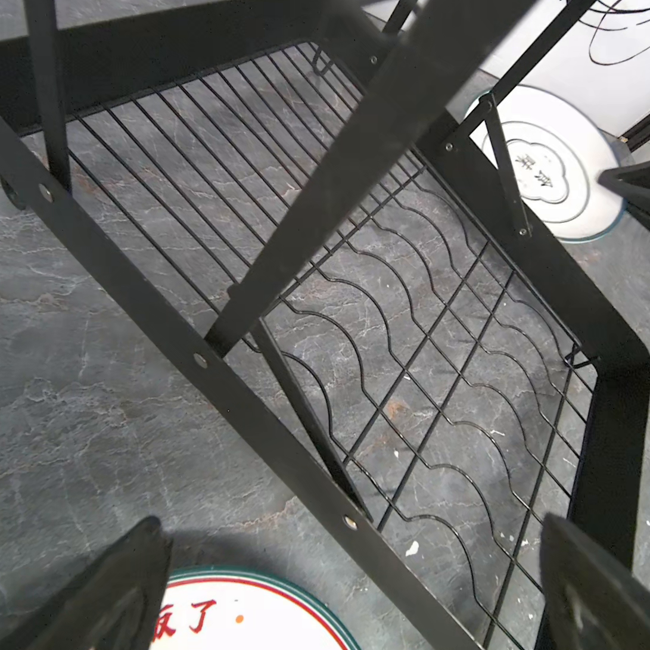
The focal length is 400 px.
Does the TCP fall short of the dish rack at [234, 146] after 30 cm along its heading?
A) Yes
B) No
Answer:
B
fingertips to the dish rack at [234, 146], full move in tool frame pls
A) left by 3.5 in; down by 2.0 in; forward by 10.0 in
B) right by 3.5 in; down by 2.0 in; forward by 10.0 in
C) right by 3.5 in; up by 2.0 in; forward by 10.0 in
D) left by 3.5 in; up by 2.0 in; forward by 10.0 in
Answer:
D
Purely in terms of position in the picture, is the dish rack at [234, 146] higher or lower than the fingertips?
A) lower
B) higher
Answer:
B
